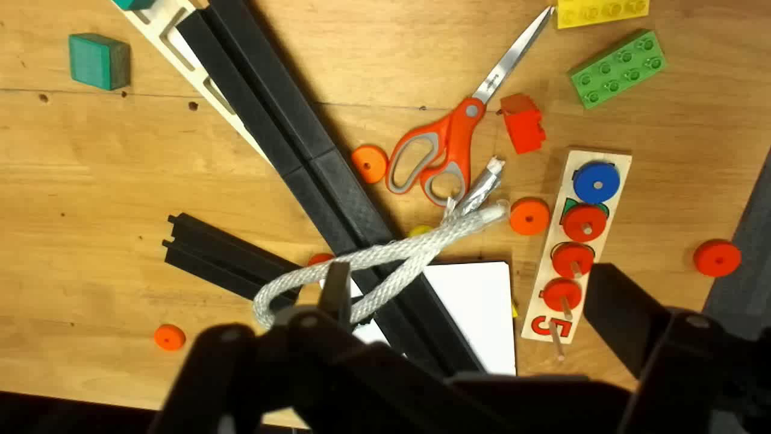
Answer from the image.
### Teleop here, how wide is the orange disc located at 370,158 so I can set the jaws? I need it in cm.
3.1 cm

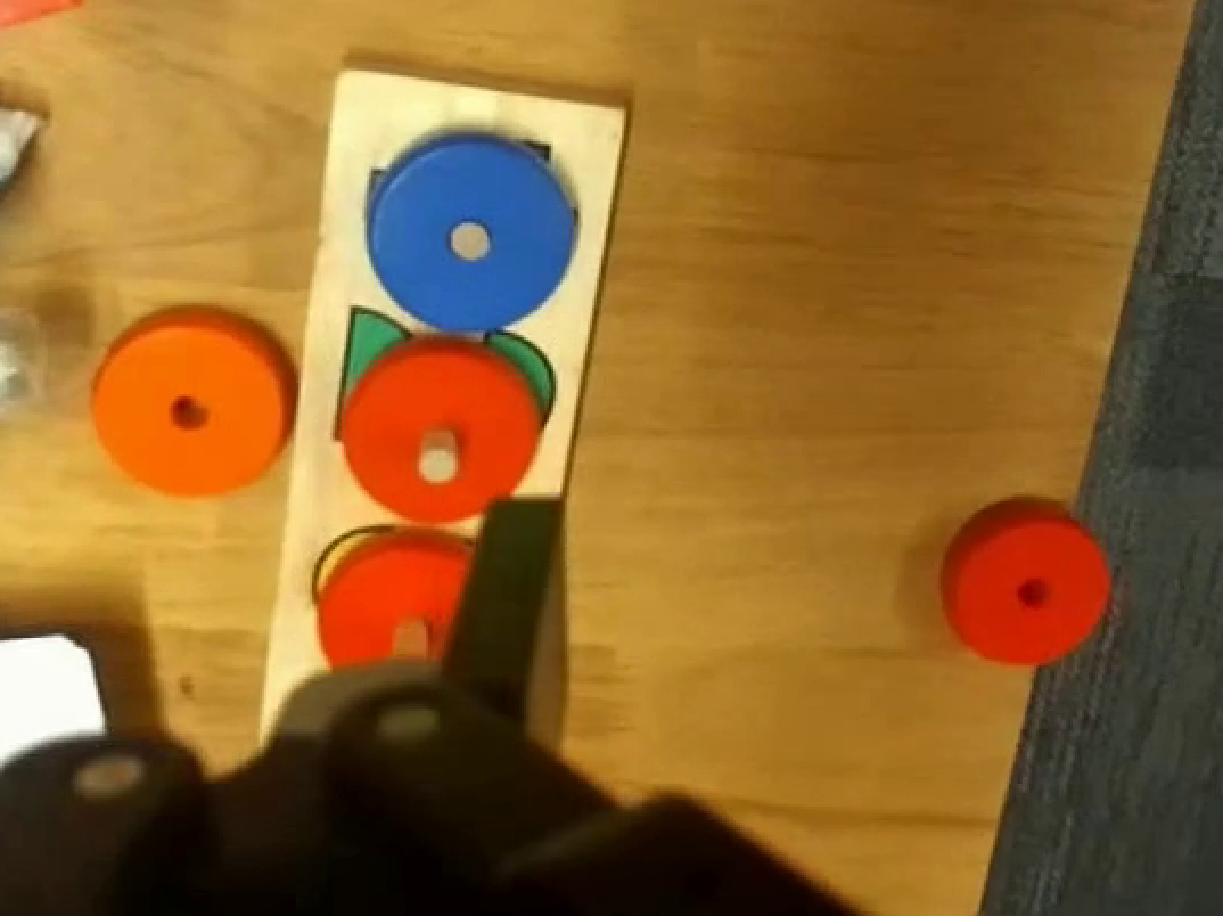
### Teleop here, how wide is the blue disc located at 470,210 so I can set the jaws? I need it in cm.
3.8 cm

